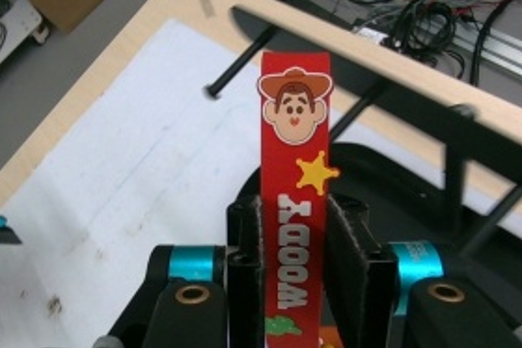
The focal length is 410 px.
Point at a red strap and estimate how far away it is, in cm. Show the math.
Pixel: (288, 246)
Endpoints: (264, 213), (325, 212)
Apparent size = √((325 - 264)² + (213 - 212)²) = 61 px
True size ≈ 1.5 cm
Distance = focal length · true size / apparent size = 410 · 1.5 / 61 = 10.1 cm
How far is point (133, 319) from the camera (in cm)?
7.2
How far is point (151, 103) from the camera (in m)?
0.47
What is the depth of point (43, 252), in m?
0.46
